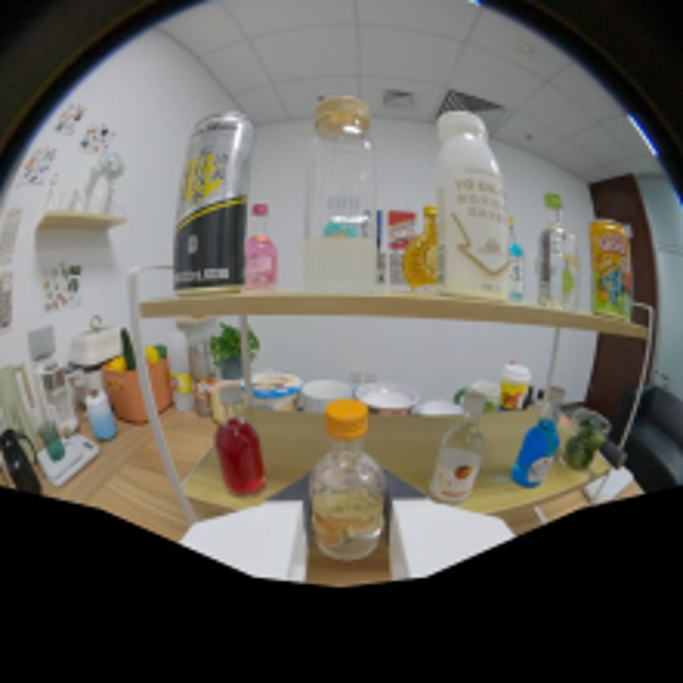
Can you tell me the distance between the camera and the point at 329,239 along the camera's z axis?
0.148 meters

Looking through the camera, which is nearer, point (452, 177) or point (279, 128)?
point (452, 177)

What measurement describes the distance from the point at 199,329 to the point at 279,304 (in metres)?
1.521

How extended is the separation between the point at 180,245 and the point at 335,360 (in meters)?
1.946

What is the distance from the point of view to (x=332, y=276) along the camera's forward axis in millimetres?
155

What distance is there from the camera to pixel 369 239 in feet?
0.500

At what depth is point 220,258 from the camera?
157mm

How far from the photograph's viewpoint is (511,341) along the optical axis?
196.1 centimetres

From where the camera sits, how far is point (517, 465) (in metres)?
0.199

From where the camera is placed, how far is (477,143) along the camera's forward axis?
0.130 meters

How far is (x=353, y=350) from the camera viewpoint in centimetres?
205.9

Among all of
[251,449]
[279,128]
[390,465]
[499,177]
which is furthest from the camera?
[279,128]

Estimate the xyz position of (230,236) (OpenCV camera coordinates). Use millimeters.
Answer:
(-74, -70, 159)

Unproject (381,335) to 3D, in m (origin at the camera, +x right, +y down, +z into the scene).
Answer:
(0.303, -0.047, 2.021)

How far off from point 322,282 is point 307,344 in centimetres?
193.0

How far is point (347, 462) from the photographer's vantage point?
0.324ft

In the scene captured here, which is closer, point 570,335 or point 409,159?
point 409,159

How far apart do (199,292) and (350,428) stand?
0.131 meters

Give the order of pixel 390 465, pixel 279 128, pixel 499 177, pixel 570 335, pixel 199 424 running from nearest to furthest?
1. pixel 499 177
2. pixel 390 465
3. pixel 199 424
4. pixel 279 128
5. pixel 570 335

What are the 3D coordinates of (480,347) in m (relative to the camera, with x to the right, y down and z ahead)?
(1.127, 0.048, 1.989)

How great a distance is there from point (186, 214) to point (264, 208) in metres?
0.139

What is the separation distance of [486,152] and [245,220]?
0.591 ft

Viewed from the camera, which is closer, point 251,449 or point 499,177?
point 499,177
